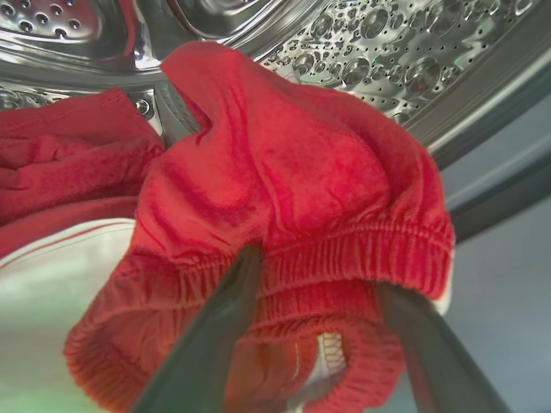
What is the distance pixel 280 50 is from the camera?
0.287 m

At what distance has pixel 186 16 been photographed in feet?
0.910

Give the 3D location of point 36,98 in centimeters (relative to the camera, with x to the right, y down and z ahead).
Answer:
(-20.9, -9.4, 26.6)

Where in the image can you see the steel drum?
(379, 51)

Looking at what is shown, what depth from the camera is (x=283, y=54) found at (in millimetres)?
285

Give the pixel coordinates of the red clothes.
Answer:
(287,172)

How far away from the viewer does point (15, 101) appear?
25.6cm

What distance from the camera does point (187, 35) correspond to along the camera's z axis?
29.0 cm

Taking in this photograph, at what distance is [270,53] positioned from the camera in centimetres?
29.2

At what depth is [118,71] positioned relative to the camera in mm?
292

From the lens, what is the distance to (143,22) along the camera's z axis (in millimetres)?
274

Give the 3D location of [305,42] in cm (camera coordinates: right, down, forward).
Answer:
(2.8, -15.6, 27.1)
